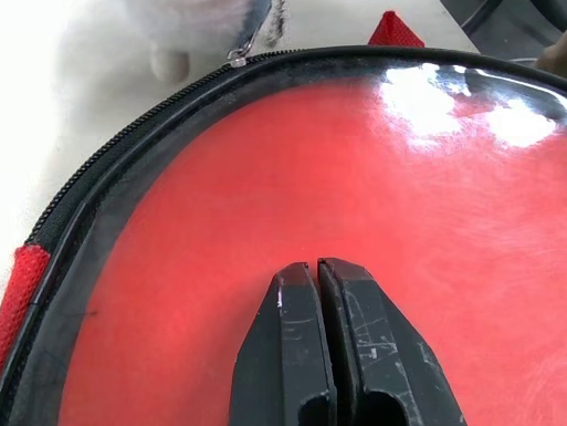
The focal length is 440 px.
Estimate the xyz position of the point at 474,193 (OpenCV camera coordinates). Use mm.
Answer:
(55, -6, 128)

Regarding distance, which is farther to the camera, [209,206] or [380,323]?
[209,206]

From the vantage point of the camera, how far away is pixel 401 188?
0.12 m

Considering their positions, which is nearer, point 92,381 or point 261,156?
point 92,381

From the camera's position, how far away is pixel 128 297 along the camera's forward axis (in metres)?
0.10

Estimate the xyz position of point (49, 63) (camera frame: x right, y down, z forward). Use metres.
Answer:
(-0.087, -0.056, 0.160)

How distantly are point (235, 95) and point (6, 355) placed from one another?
0.09 m

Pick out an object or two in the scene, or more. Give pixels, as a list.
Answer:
- small chain (280, 1)

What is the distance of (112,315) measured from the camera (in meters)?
0.09

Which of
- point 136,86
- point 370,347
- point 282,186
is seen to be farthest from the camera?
point 136,86

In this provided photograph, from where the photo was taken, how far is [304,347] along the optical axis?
0.218ft

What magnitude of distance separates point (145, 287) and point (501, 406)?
84mm

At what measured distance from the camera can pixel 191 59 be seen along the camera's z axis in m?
0.15

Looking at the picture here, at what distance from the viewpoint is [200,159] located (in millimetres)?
119

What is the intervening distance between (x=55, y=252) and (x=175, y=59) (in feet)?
0.28

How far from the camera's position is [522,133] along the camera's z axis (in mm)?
141

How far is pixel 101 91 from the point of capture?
0.15 metres

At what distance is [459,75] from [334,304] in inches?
4.13
